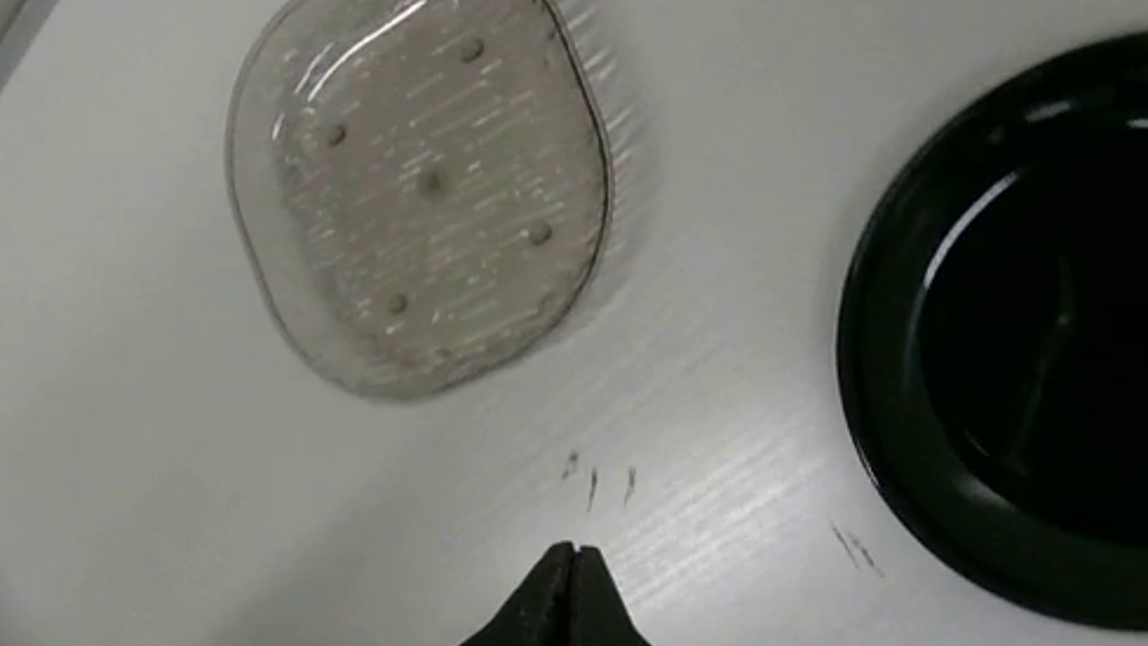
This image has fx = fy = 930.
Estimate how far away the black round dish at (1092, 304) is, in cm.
23.7
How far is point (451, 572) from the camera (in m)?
0.342
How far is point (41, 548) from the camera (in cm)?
43.4
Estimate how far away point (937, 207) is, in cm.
24.4
